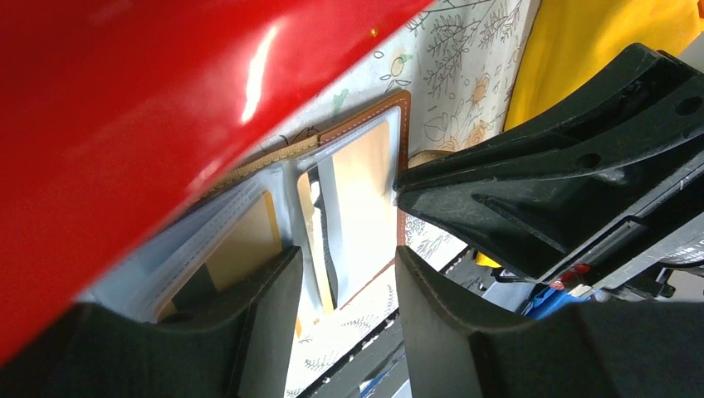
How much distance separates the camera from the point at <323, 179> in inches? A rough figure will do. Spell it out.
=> six inches
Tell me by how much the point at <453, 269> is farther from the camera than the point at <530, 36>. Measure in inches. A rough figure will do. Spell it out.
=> four inches
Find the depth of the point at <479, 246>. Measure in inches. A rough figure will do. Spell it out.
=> seven inches
